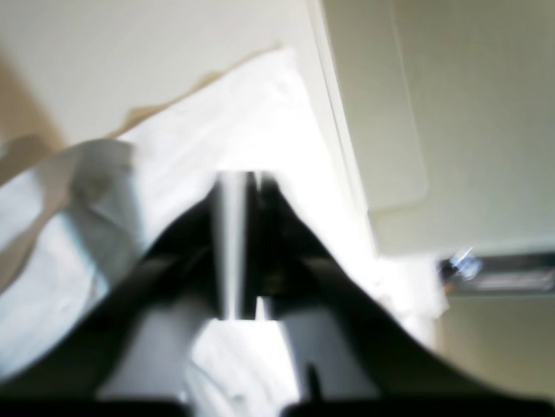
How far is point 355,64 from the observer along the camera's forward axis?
0.502m

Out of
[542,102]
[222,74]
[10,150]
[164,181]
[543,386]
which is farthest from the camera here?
[543,386]

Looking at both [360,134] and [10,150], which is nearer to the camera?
[10,150]

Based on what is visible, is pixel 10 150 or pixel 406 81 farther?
pixel 406 81

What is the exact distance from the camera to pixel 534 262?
49.39 inches

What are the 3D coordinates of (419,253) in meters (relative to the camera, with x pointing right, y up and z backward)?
(0.217, -0.070, -0.566)

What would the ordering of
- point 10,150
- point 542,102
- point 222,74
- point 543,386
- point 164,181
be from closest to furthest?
point 10,150
point 164,181
point 222,74
point 542,102
point 543,386

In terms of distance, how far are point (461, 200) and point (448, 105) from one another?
13.1cm

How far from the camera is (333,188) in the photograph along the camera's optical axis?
457 millimetres

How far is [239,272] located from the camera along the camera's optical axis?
0.097 m

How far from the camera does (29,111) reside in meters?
0.143

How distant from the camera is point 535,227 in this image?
1.619 feet

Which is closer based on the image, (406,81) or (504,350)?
(406,81)

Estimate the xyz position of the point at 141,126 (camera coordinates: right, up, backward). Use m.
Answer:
(-0.079, 0.048, -0.198)

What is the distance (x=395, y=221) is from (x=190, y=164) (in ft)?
1.343

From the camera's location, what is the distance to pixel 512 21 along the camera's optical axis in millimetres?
434

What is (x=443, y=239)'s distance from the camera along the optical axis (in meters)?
0.544

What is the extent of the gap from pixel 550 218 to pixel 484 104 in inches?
6.70

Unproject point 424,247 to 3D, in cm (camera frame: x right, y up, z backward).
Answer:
(22.2, -5.9, -55.8)

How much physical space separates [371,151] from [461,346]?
0.608 metres

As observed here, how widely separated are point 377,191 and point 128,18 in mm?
431

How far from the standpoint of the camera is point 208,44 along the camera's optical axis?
0.276 meters

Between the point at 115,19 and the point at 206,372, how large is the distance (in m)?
0.211
